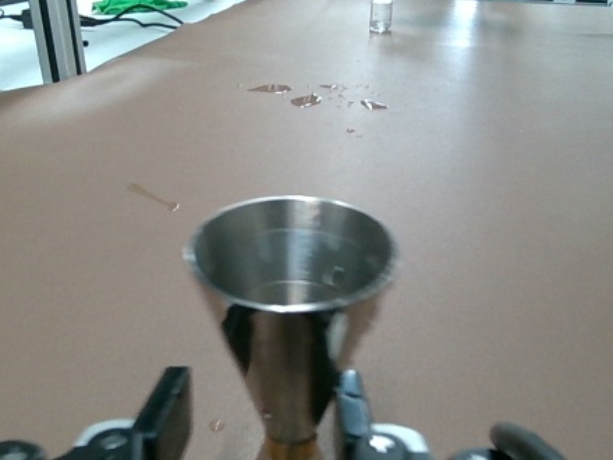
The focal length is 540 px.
Q1. Give the depth of the surface at 598,272 relative to the camera. (Unit: centimetres) Digits only.
A1. 33.5

Q2. Need depth of the surface at 333,3 from the camera. (Unit: centimetres) Digits only.
A2. 145.7

Q3. Quick one: the surface at 268,64 or the surface at 514,358, which is farther out from the camera?
A3. surface at 268,64

